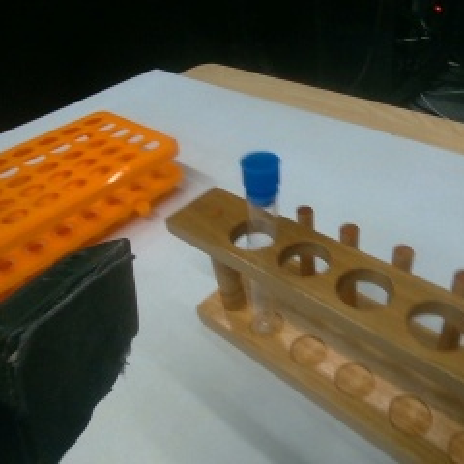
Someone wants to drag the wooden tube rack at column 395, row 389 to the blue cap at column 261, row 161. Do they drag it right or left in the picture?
Left
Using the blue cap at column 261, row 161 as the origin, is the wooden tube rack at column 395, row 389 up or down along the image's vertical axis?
Down
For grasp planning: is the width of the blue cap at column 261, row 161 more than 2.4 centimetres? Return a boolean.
False
